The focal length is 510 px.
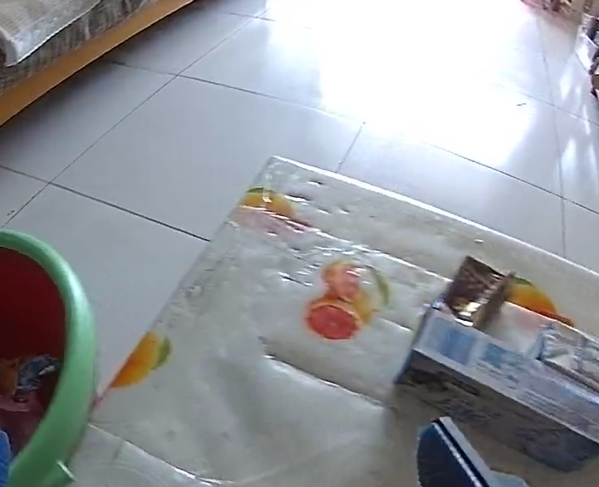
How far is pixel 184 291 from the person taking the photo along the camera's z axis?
1.205ft

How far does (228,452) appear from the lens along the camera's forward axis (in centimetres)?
28.7

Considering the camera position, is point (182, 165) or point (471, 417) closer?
point (471, 417)

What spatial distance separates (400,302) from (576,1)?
321.8 cm

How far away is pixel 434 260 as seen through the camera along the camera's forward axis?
42.1 centimetres

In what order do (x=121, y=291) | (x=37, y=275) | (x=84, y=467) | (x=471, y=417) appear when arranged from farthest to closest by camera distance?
(x=121, y=291)
(x=37, y=275)
(x=471, y=417)
(x=84, y=467)

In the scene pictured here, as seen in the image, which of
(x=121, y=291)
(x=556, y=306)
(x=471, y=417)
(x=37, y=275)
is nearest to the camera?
(x=471, y=417)

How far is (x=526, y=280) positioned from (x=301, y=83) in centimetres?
125.1

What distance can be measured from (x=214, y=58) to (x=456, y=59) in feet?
3.03

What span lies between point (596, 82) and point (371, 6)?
1.05 metres

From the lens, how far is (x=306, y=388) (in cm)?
32.5

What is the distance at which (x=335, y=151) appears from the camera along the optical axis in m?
1.29

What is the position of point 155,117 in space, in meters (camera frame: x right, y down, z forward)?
(-0.382, -0.348, 1.326)

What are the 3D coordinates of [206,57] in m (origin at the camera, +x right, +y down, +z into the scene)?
(-0.293, -0.625, 1.615)

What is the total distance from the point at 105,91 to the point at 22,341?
120.5 cm

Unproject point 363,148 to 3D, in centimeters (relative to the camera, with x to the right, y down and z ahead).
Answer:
(17.0, -24.7, 131.4)

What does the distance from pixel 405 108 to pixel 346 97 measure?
18.2cm

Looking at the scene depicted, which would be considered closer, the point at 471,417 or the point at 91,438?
the point at 91,438

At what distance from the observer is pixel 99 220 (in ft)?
3.37

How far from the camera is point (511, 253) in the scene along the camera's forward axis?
439 mm

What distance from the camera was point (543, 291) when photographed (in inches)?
16.16

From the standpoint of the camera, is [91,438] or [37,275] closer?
[91,438]

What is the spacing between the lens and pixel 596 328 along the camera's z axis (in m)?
0.39
